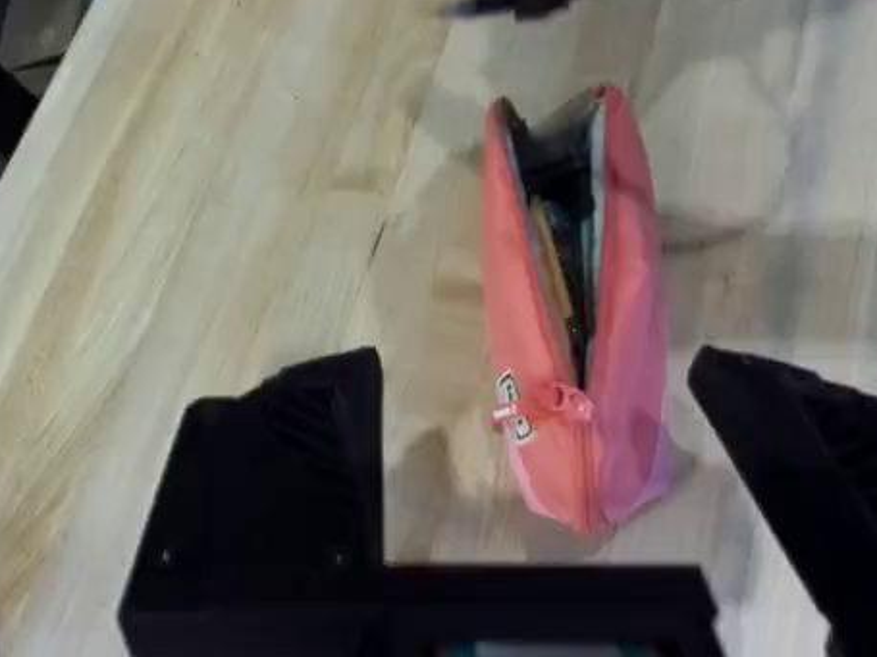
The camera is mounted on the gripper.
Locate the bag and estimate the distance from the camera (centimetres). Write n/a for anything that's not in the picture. column 613, row 293, 33 cm
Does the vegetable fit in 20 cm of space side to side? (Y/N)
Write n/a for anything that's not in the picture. n/a
